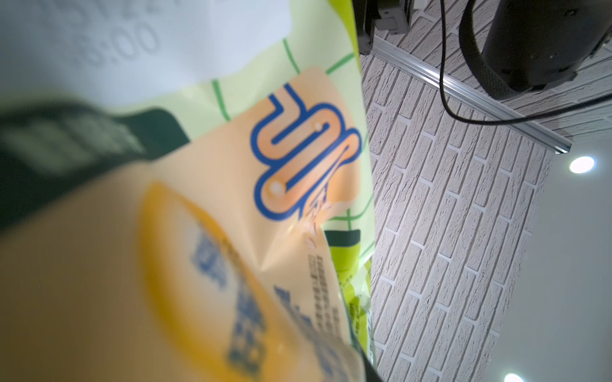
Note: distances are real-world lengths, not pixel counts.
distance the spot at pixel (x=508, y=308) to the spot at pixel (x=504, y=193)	12.2 inches.
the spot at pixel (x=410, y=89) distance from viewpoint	26.5 inches.
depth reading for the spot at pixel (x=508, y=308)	24.3 inches.
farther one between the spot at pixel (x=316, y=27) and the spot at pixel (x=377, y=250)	The spot at pixel (x=377, y=250).
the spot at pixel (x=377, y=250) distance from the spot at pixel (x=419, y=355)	11.7 inches.
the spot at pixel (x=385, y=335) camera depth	23.9 inches.
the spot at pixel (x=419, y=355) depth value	23.9 inches.
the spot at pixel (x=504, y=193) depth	25.4 inches.
